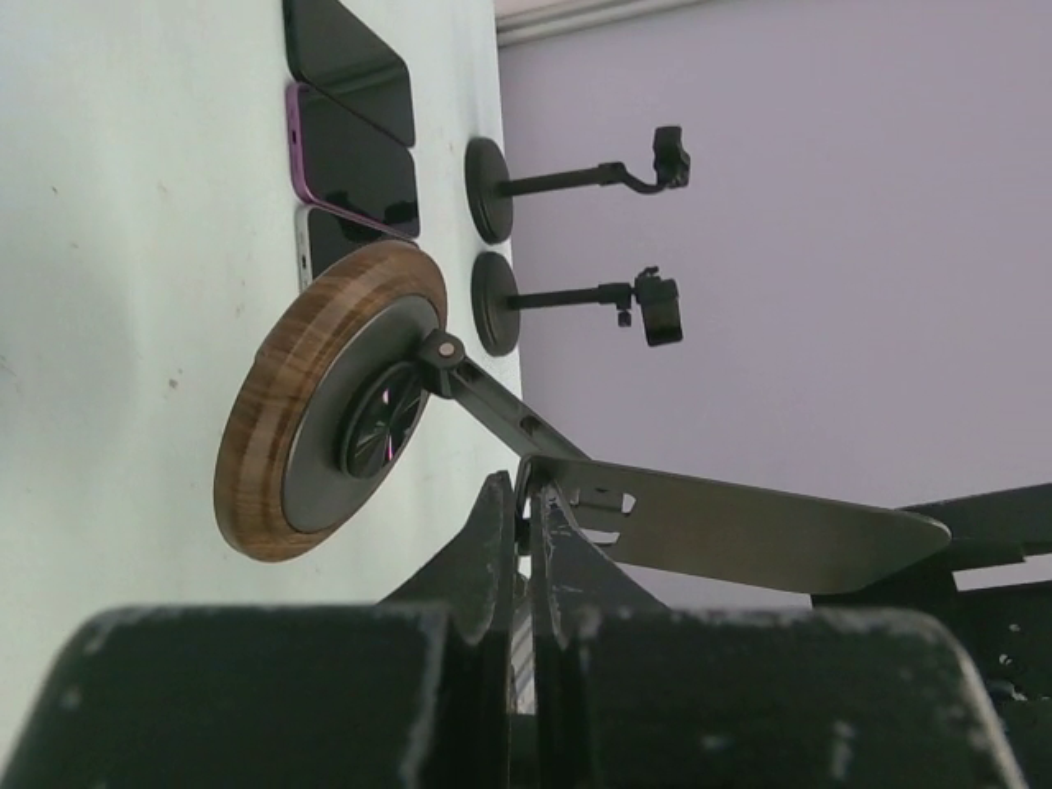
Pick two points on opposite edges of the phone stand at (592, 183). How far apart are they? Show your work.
Actual span ≈ 22.0 cm
Edges: (468, 191), (687, 178)
Apparent span = √((687 − 468)² + (191 − 178)²) = 219 px
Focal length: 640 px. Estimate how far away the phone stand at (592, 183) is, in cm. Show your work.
Depth = focal length × actual span ÷ apparent span = 640 × 22.0 ÷ 219 = 64.3 cm
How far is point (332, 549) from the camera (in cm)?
40.3
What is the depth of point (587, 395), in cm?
83.9
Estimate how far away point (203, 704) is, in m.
0.03
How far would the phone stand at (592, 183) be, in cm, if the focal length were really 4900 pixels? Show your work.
Depth = focal length × actual span ÷ apparent span = 4900 × 22.0 ÷ 219 = 492.2 cm
